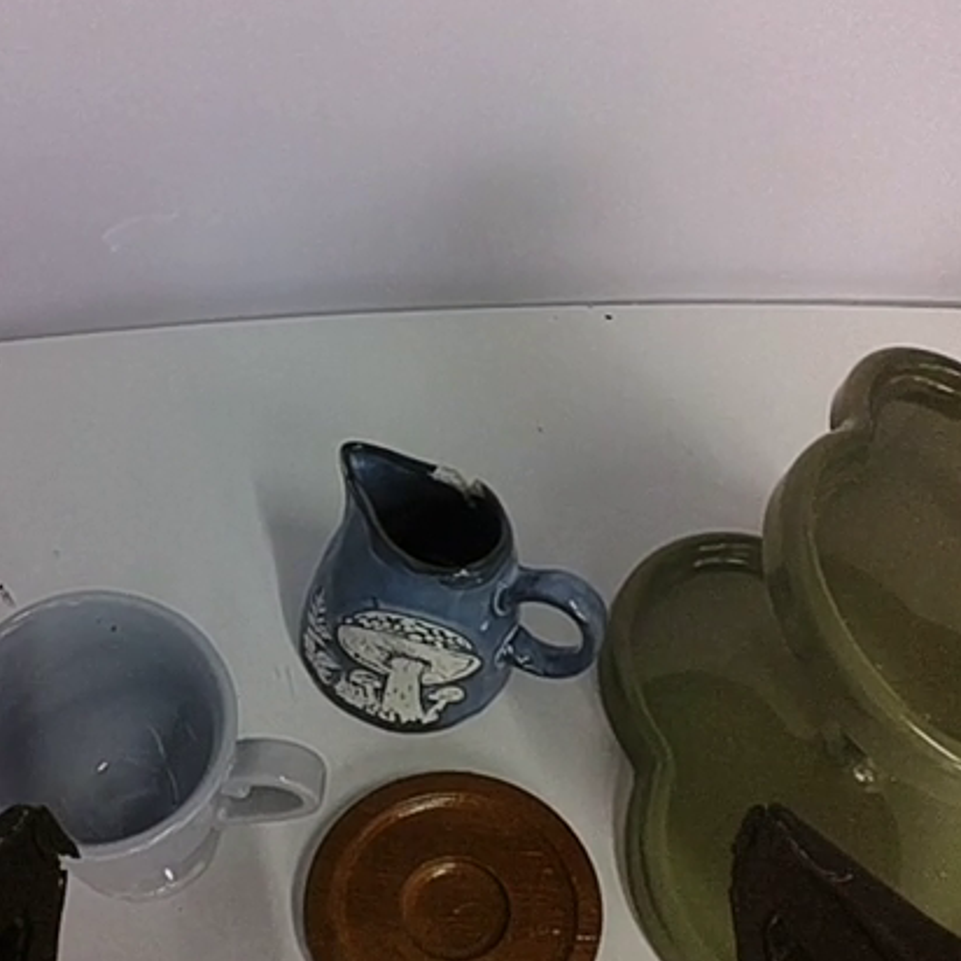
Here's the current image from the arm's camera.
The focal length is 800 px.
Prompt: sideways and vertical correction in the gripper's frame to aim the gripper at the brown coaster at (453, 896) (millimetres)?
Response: Right: 19 mm, down: 172 mm

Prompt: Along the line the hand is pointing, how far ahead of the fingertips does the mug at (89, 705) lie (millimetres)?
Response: 127 mm

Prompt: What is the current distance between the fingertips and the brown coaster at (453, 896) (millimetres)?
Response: 203 mm

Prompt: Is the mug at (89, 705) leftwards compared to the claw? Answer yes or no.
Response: Yes

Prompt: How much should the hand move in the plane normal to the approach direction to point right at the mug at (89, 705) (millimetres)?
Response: Left: 107 mm, down: 97 mm

